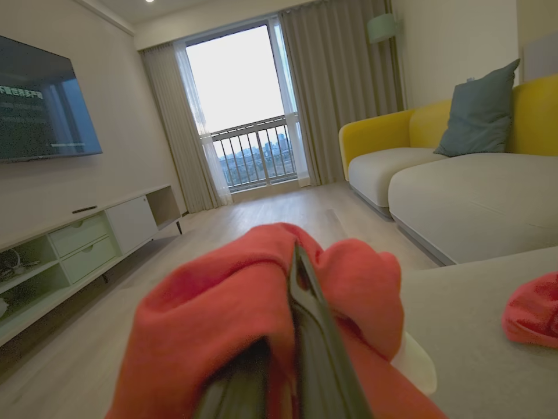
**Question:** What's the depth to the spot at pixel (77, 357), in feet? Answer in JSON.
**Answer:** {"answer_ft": 3.8}

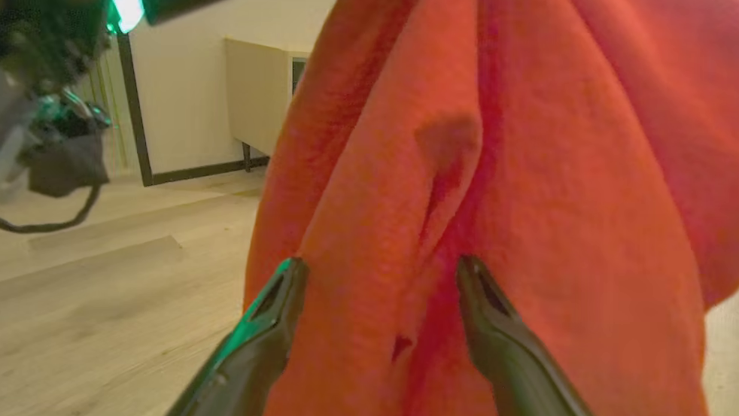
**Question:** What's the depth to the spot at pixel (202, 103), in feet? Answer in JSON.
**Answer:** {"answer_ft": 4.7}

